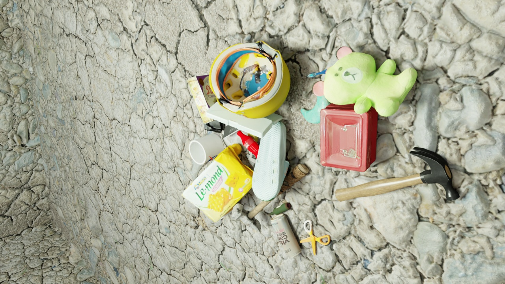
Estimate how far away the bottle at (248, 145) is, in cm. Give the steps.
Opposite edges: (237, 132), (257, 155)
True size parallel to the image plane ≈ 9.9 cm
Apparent size = sqrt((257 - 237)^2 + (155 - 132)^2) = 30 px
Focal length ≈ 360 px
Distance from the camera = focal length * true size / apparent size = 360 * 9.9 / 30 = 118.8 cm
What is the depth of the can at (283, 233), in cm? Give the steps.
Opposite edges: (276, 215), (295, 256)
True size parallel to the image plane ≈ 15.1 cm
Apparent size = sqrt((295 - 276)^2 + (256 - 215)^2) = 45 px
Distance from the camera = focal length * true size / apparent size = 360 * 15.1 / 45 = 120.8 cm
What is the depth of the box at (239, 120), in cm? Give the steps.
Opposite edges: (206, 111), (274, 124)
True size parallel to the image plane ≈ 20.5 cm
Apparent size = sqrt((274 - 206)^2 + (124 - 111)^2) = 69 px
Distance from the camera = focal length * true size / apparent size = 360 * 20.5 / 69 = 107.0 cm
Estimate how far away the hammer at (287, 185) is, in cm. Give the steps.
Opposite edges: (302, 163), (249, 226)
True size parallel to the image plane ≈ 26.2 cm
Apparent size = sqrt((302 - 249)^2 + (226 - 163)^2) = 82 px
Distance from the camera = focal length * true size / apparent size = 360 * 26.2 / 82 = 115.0 cm
